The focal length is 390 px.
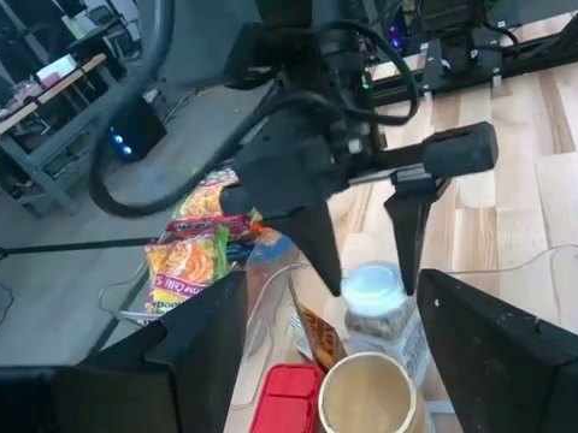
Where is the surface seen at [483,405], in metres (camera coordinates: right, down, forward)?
(0.038, 0.037, 0.074)

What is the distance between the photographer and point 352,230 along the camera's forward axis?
20.15 inches

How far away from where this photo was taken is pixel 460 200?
468 millimetres

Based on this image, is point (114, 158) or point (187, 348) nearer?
point (187, 348)

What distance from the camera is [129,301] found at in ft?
7.215

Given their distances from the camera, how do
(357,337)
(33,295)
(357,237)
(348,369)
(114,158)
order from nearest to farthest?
(348,369), (357,337), (357,237), (33,295), (114,158)

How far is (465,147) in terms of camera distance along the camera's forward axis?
7.71 inches

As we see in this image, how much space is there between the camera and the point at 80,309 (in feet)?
7.733

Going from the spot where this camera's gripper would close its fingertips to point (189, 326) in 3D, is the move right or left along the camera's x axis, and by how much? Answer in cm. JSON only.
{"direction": "left", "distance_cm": 3.2}

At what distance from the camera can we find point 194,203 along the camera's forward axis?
0.494 meters

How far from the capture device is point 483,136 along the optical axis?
194mm

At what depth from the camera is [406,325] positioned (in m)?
0.268

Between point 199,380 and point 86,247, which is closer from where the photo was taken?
point 199,380

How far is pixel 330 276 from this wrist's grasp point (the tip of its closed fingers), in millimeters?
175

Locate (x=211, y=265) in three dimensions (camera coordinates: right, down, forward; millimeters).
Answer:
(-81, 52, 415)

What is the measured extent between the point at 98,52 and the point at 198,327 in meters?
4.588

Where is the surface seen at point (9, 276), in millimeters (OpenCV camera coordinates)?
(-2216, 474, 3142)

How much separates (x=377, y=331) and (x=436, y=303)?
0.184 metres

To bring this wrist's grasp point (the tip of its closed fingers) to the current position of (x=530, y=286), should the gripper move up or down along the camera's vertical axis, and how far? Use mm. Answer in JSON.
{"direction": "down", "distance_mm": 45}

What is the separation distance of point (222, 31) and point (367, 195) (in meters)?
0.412

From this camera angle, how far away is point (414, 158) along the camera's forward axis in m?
0.222

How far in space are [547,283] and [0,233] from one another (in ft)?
15.355

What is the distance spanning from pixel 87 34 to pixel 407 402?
4.846m

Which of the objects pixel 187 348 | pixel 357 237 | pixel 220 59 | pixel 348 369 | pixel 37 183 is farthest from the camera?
pixel 37 183

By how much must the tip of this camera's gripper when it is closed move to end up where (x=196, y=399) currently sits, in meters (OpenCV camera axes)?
(-0.030, 0.012, -0.041)

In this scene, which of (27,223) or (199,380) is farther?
(27,223)

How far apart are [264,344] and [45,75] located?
3.901 meters
